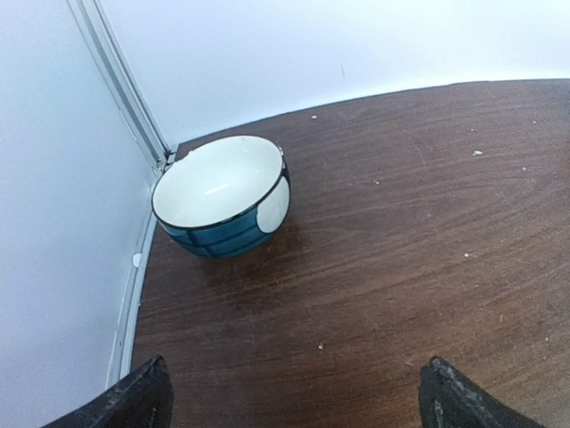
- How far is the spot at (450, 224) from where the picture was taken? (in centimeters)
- 22.8 cm
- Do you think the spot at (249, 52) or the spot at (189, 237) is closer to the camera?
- the spot at (189, 237)
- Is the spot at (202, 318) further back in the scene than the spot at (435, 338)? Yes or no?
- yes
